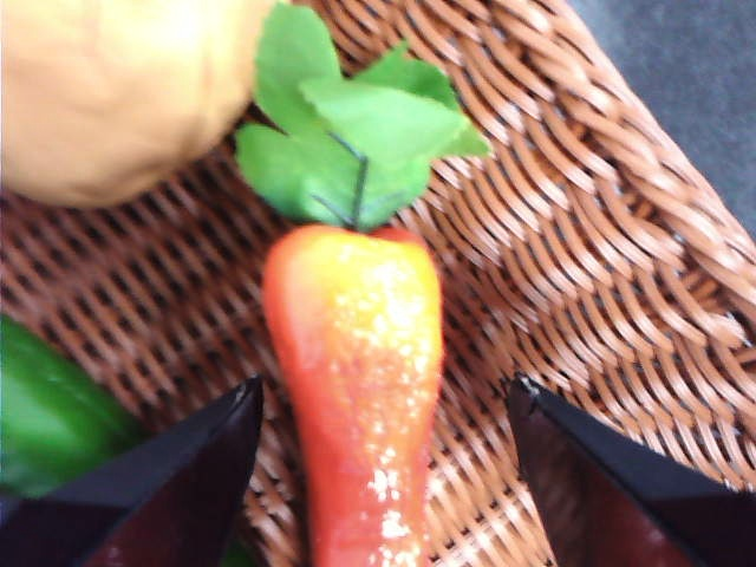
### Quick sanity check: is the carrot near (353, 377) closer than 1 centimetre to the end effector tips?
nope

